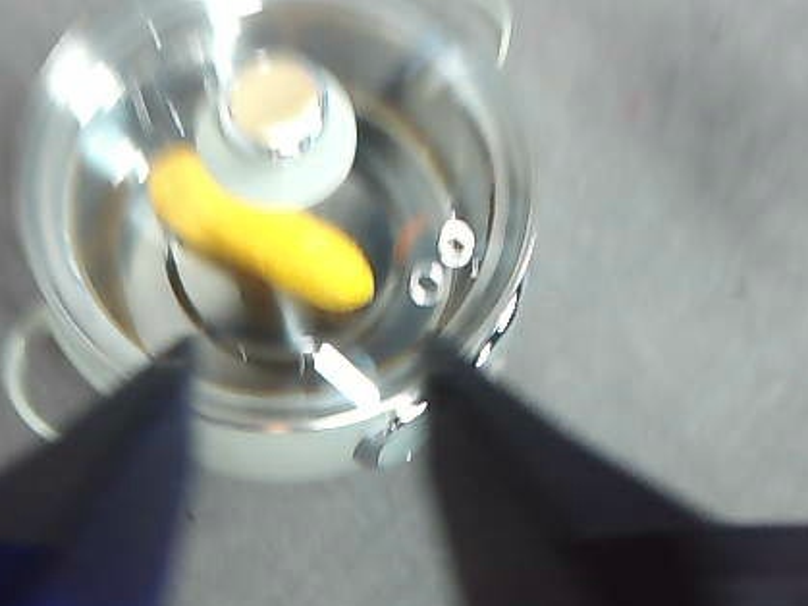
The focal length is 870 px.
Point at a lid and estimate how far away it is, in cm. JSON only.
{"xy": [390, 116], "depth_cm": 46.1}
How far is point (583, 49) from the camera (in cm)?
58.6
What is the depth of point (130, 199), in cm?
46.2
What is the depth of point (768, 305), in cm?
51.6
